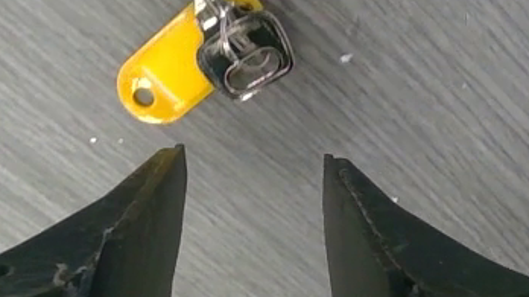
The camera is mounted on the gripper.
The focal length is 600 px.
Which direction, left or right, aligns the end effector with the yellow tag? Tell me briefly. Left for the yellow tag.
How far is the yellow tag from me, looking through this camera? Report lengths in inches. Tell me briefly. Estimated at 6.4 in.
